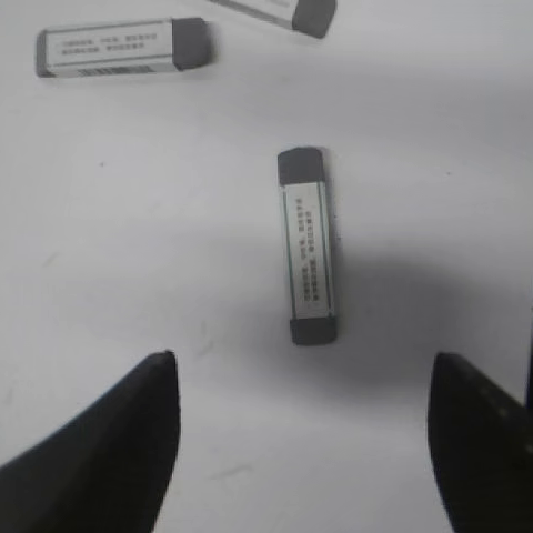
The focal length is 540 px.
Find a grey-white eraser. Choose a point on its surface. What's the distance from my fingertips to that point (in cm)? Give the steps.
Where the fingertips would meet: pixel (300, 390), depth ≈ 12.0 cm
Grey-white eraser: pixel (162, 44), depth ≈ 19.1 cm
Forward = object depth - fingertip depth = 19.1 - 12.0 = 7.1 cm
Right of the fingertips ≈ -4.6 cm
Down from the fingertips ≈ -10.2 cm
Total distance = √(forward² + right² + down²) = √(7.1² + (-4.6)² + (-10.2)²) = 13.3 cm
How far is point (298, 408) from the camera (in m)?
0.191
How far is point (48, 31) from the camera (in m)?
0.199
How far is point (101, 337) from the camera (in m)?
0.198
